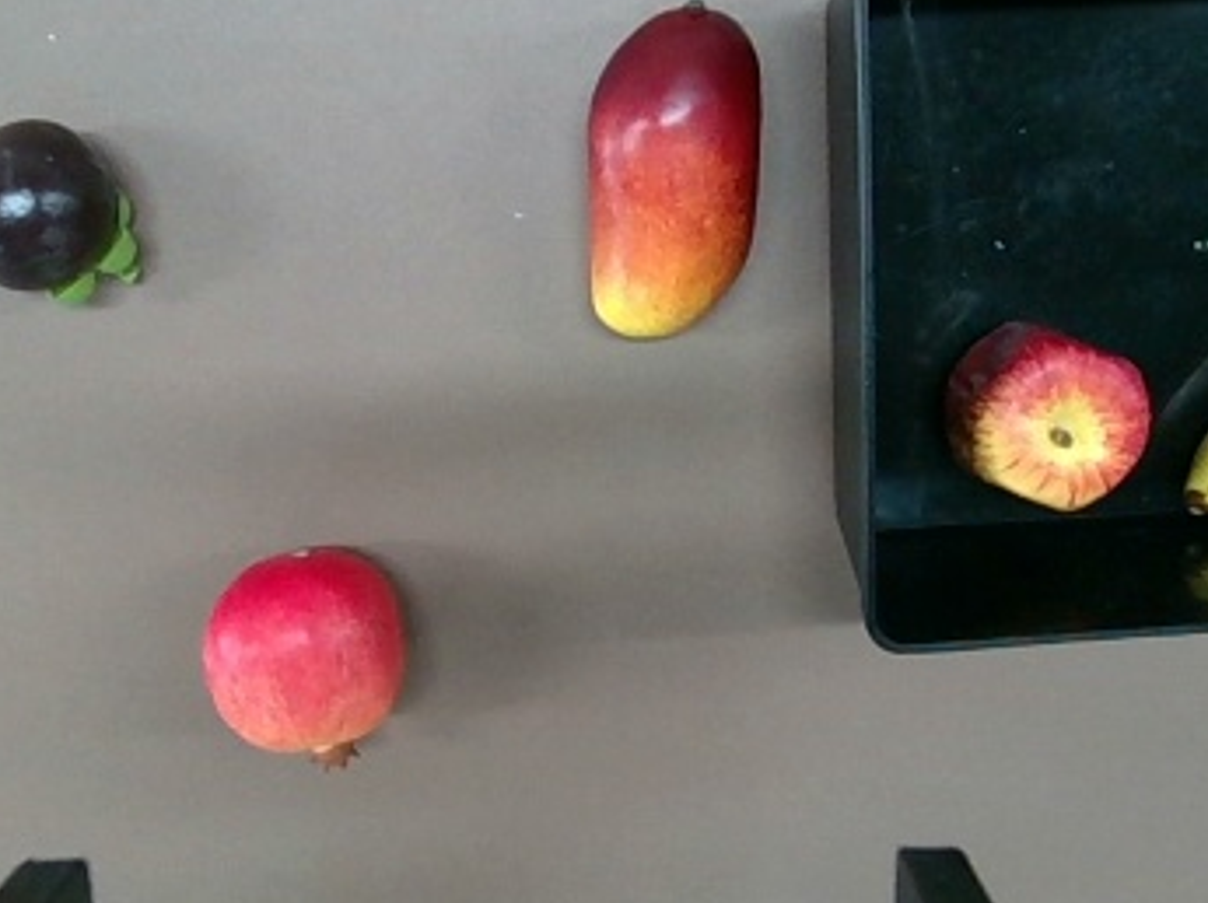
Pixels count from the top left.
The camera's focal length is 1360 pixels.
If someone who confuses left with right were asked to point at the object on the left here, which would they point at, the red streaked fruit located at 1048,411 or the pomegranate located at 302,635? the red streaked fruit
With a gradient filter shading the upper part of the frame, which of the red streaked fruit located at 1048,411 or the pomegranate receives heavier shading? the red streaked fruit
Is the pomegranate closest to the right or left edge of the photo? left
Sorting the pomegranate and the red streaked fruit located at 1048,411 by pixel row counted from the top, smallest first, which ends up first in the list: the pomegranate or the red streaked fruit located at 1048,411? the red streaked fruit
